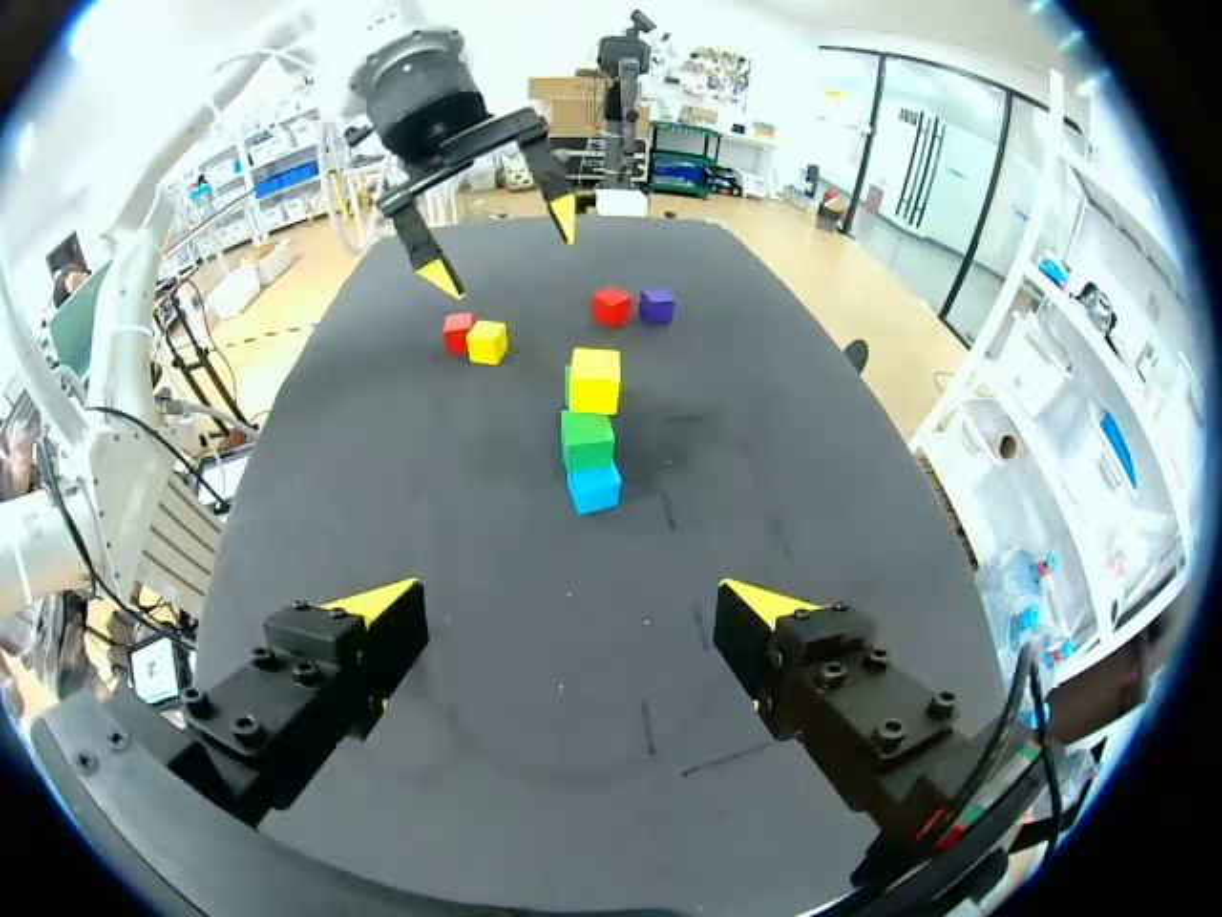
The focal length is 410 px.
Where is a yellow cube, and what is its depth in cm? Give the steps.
Location: (596, 367)
Edge pixels: (594, 350), (594, 413)
Span in pixels = 413 - 350 = 63 px
True span ~ 4.1 cm
Depth = focal length * true span / span in pixels = 410 * 4.1 / 63 = 26.7 cm
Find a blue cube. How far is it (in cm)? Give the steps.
Location: (596, 488)
Edge pixels: (571, 494), (622, 484)
Span in pixels = sqrt((622 - 571)**2 + (494 - 484)**2) = 52 px
True span ~ 3.4 cm
Depth = focal length * true span / span in pixels = 410 * 3.4 / 52 = 26.8 cm
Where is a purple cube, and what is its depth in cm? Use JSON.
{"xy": [655, 300], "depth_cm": 42.1}
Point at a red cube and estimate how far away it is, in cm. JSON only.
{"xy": [613, 304], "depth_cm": 41.2}
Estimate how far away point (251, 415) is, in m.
1.36
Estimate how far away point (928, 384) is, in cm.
165.5
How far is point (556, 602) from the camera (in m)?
0.24
